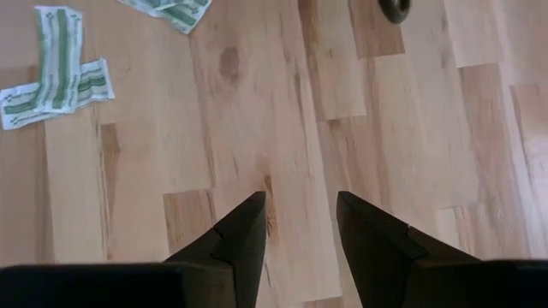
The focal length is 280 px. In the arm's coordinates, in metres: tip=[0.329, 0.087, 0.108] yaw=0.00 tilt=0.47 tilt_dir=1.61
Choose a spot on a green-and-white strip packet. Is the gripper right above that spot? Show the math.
Green-and-white strip packet: pixel (60, 20)
Where the gripper would land: (291, 193)
Offset right in the image ≈ -0.196 m
Offset up in the image ≈ 0.143 m
Image right, in the arm's axes = (cos(yaw), sin(yaw)) = (cos(0.00), sin(0.00)) = (1.000, 0.000)
Image up, in the arm's axes = (-sin(yaw), cos(yaw)) = (0.000, 1.000)
Move = offset right × image right + offset up × image up = -0.196 × (1.000, 0.000) + 0.143 × (0.000, 1.000) = (-0.196, 0.143) m
Target = tip + move = (0.329, 0.087) + (-0.196, 0.143) = (0.133, 0.230) m
Length of the move = √((-0.196)² + 0.143²) = 0.243 m
Lined up (within 0.02 m)? 0.243 ≥ 0.02, so no
